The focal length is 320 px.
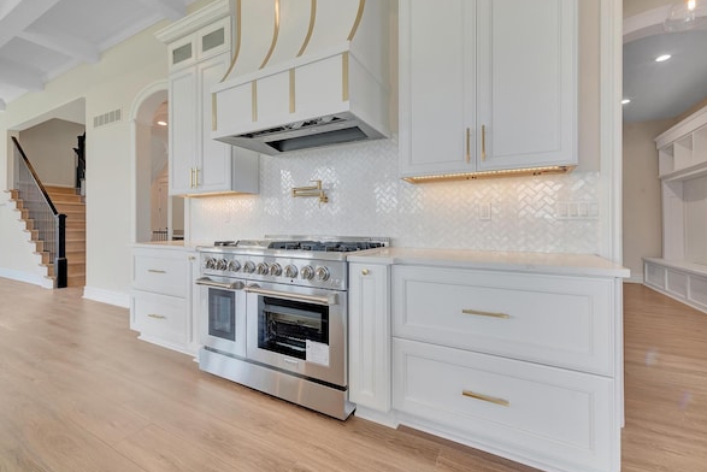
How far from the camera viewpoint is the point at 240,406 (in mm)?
1961

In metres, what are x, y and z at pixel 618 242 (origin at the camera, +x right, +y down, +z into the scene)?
(1.44, 0.04, 1.75)

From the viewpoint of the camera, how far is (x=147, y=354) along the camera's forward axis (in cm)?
272

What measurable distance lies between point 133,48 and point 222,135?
3180 mm

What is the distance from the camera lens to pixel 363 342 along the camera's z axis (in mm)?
1761

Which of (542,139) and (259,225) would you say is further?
(259,225)

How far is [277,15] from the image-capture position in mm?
2232

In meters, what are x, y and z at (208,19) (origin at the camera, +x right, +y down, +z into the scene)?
(-1.24, -1.85, 2.78)

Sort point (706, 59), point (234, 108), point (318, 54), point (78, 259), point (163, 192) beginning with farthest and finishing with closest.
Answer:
point (163, 192)
point (78, 259)
point (706, 59)
point (234, 108)
point (318, 54)

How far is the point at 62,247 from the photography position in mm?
5887

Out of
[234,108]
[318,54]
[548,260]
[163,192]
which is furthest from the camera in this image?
[163,192]

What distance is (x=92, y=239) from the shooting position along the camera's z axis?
4.82 metres

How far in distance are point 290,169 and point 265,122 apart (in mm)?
782

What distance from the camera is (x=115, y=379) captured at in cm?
228

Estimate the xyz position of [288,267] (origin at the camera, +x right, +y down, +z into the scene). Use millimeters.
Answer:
(-395, 193, 1971)

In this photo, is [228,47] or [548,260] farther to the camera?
[228,47]

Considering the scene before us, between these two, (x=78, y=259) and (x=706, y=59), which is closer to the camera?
(x=706, y=59)

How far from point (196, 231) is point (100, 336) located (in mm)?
1331

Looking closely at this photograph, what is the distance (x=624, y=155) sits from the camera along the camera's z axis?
6.38 metres

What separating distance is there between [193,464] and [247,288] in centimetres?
95

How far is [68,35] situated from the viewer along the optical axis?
14.0 ft

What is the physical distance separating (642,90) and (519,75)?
4.72 metres

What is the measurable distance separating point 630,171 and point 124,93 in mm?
8726
